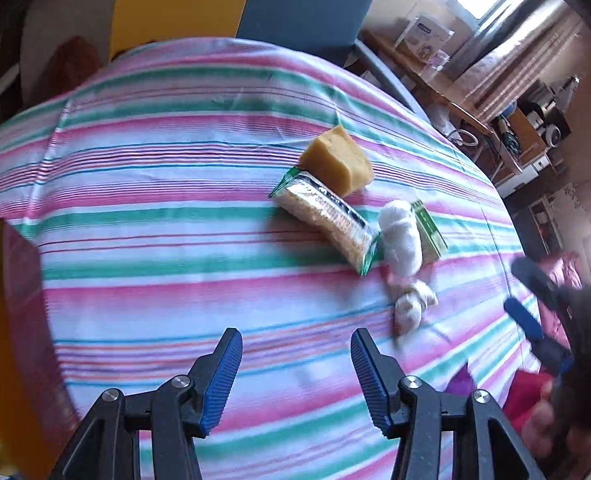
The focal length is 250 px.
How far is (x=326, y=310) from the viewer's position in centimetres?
19.8

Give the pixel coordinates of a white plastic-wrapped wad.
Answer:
(400, 236)

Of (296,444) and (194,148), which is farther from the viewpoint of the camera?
(194,148)

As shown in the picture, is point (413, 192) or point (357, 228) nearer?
point (357, 228)

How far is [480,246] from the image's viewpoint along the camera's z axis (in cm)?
34.1

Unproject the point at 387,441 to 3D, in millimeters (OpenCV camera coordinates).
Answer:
(83, 176, 157)

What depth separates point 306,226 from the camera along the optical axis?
0.742ft

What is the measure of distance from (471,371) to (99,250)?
411 mm

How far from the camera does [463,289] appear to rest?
0.28m

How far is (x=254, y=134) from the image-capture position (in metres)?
0.25

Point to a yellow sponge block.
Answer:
(338, 161)

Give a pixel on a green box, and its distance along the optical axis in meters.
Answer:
(430, 231), 0.248 meters

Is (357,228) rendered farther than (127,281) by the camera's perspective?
Yes

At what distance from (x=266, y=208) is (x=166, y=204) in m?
0.09

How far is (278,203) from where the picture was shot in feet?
0.70

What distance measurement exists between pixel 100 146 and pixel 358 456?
1.232ft

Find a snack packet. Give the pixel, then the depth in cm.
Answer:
(326, 223), 20.5 cm

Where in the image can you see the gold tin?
(1, 329)

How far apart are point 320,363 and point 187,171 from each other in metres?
0.20

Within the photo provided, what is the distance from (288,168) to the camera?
0.25 meters

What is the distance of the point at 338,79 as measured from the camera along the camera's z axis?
299mm

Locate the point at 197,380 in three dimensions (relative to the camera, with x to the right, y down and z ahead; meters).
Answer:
(-0.034, 0.048, 0.072)
